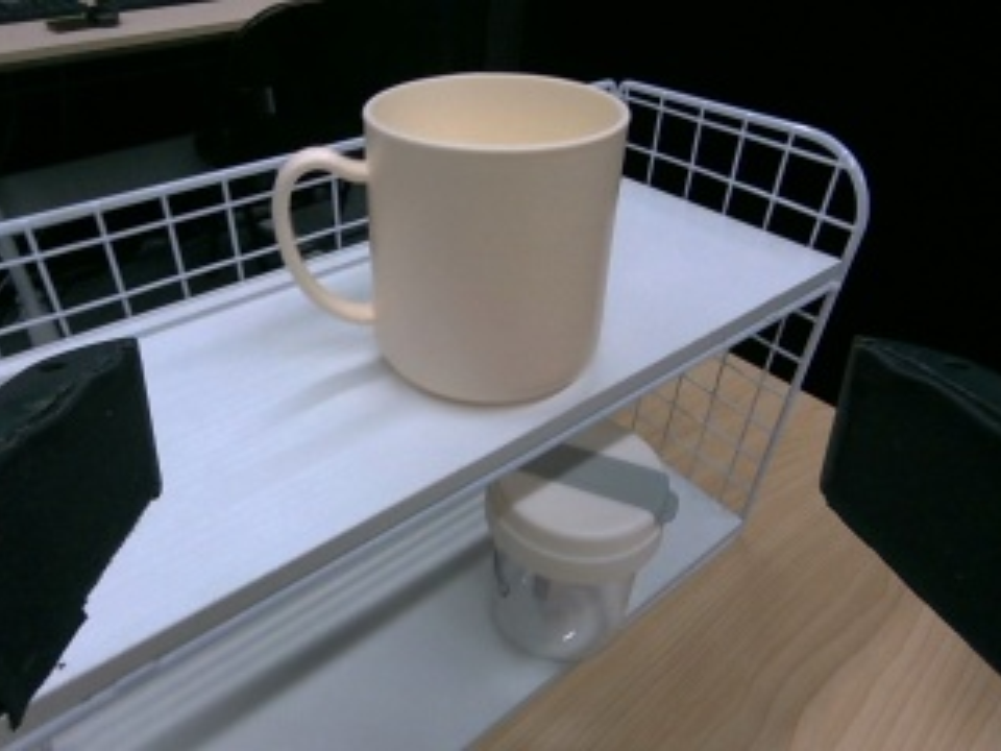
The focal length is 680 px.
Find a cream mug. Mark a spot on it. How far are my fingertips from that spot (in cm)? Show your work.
Where the fingertips would meet: pixel (502, 388), depth ≈ 11.2 cm
Cream mug: pixel (489, 236), depth ≈ 19.5 cm
Forward = object depth - fingertip depth = 19.5 - 11.2 = 8.3 cm
Right of the fingertips ≈ 0.4 cm
Down from the fingertips ≈ -4.2 cm
Total distance = √(forward² + right² + down²) = √(8.3² + 0.4² + (-4.2)²) = 9.3 cm
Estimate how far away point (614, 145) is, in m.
0.196
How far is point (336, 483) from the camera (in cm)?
20.8
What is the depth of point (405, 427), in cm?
22.8
